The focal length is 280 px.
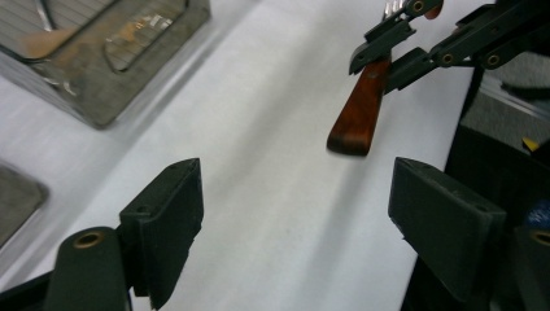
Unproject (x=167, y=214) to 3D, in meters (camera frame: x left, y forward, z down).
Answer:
(0.027, 0.073, 0.015)

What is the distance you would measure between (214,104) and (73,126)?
10.7 centimetres

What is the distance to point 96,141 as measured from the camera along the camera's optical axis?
207mm

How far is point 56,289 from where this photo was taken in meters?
0.05

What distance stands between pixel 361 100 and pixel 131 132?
0.553 feet

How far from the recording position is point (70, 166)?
0.651 ft

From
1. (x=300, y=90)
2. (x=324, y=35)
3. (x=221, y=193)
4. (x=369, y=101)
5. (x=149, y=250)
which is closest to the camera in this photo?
(x=149, y=250)

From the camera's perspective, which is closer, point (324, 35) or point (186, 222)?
point (186, 222)

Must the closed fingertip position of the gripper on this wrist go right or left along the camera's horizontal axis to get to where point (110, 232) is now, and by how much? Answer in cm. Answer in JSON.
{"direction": "left", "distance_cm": 4.9}

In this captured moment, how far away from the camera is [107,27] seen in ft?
0.54

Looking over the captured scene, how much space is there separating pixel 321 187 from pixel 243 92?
0.10 m

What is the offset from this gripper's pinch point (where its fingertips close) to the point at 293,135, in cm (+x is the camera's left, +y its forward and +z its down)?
(-0.6, 11.3, -2.3)

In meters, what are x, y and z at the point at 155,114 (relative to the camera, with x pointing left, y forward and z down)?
(0.093, 0.221, -0.032)

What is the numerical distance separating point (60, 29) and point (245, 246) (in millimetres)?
242

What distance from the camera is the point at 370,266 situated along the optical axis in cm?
19.2

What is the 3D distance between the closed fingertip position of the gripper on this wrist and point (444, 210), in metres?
0.05

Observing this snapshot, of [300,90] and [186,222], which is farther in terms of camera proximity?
[300,90]

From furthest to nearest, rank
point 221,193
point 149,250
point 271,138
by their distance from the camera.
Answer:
point 271,138
point 221,193
point 149,250

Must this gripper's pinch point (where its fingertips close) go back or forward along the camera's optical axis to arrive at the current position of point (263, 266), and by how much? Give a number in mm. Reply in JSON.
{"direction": "forward", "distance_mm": 73}

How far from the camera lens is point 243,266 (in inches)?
7.26

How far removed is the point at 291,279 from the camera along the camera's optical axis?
18.4cm

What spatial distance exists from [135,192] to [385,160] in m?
0.19

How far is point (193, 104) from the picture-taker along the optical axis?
0.23 metres

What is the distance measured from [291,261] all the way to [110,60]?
0.18m

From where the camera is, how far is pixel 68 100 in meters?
0.17

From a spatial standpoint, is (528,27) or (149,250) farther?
(528,27)

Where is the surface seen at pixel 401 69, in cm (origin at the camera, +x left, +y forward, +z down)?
(-7.5, 16.5, -5.1)
